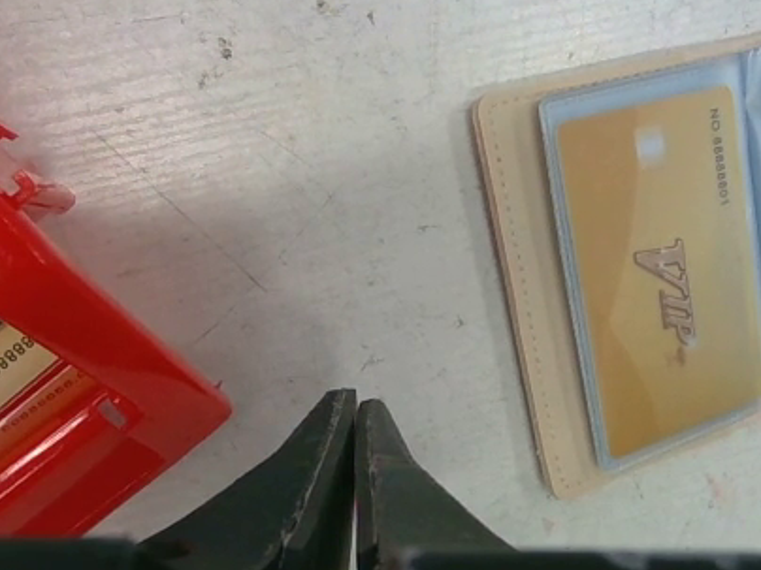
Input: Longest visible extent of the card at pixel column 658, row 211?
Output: Looks like 0.085 meters.
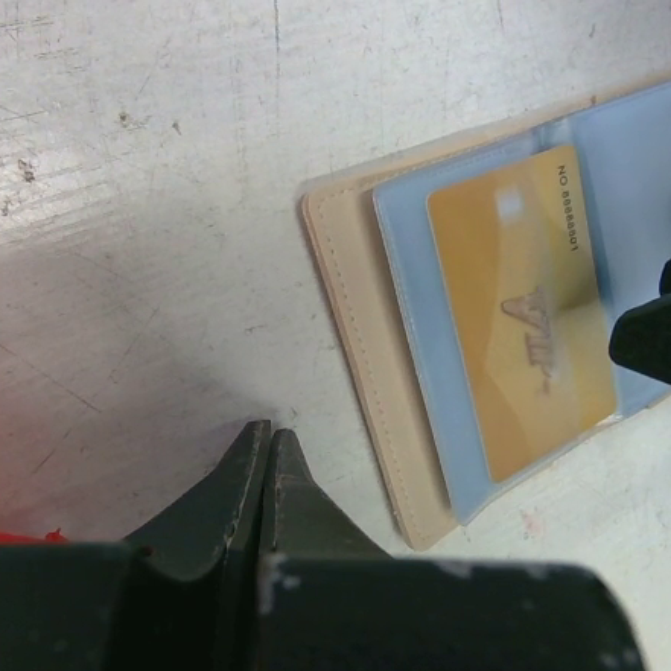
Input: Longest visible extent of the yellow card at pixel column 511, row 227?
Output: Looks like 0.087 meters.
